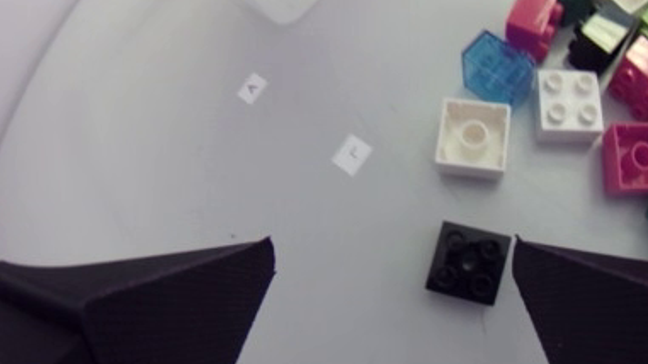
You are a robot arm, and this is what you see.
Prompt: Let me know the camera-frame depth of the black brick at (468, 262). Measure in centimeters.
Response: That's 15.6 cm.

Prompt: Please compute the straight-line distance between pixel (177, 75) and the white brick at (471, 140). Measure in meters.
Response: I get 0.219 m.

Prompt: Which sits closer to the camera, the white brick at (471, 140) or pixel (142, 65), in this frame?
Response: The nearer one is the white brick at (471, 140).

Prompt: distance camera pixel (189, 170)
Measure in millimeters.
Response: It's about 246 mm away.

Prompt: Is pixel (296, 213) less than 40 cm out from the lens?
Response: yes

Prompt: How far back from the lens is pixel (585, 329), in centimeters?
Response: About 6.0 cm from the camera.

